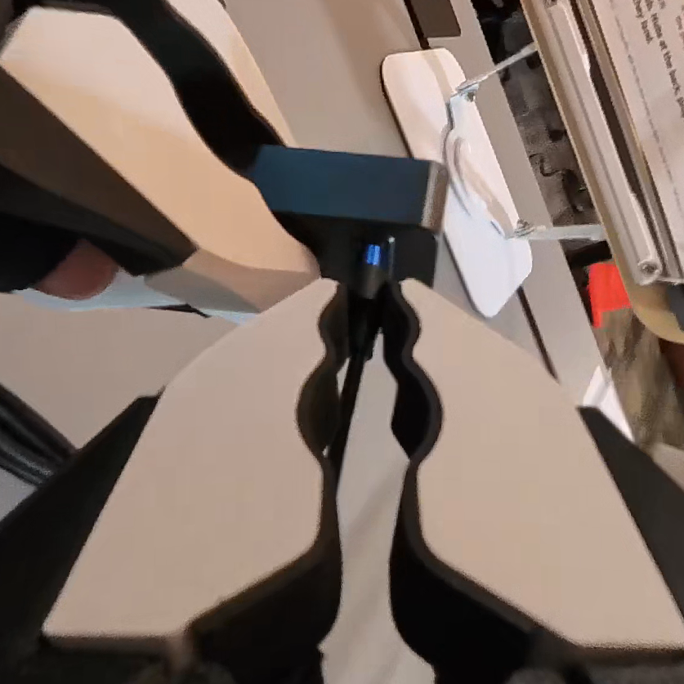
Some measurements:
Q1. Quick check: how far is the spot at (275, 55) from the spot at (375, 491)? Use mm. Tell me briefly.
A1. Around 268mm, point to point.

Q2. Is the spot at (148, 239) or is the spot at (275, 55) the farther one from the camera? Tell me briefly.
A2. My answer is the spot at (275, 55).

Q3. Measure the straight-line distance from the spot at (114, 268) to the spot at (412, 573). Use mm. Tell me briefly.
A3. approx 81mm

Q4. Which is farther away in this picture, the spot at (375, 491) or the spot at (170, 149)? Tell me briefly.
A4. My answer is the spot at (375, 491).

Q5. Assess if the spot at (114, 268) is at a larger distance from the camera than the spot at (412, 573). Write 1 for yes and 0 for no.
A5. 1

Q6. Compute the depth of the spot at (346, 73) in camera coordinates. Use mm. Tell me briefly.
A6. I'd say 459mm.

